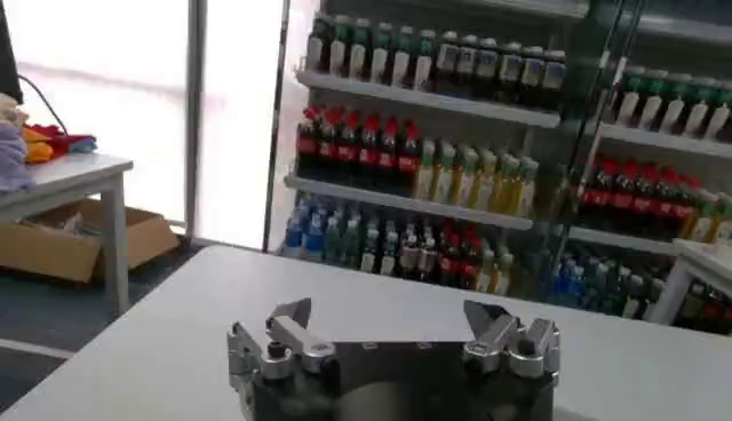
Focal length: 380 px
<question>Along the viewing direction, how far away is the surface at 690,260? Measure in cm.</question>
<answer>112.4 centimeters.</answer>
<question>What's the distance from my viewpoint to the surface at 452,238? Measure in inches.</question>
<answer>54.9 inches.</answer>
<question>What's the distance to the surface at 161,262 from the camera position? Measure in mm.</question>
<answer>2037 millimeters.</answer>
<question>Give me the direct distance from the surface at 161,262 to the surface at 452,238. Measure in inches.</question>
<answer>62.0 inches.</answer>
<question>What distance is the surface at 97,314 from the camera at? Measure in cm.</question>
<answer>163.4 centimeters.</answer>
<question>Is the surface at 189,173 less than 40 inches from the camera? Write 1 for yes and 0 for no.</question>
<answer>0</answer>
